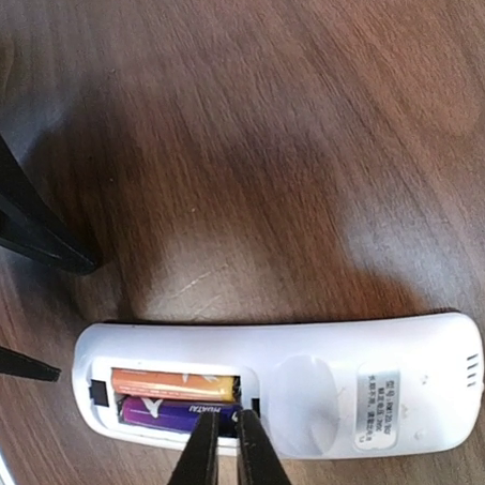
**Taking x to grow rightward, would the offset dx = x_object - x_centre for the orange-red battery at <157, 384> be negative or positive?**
negative

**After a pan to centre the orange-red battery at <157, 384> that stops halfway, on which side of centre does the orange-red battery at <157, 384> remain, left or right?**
left

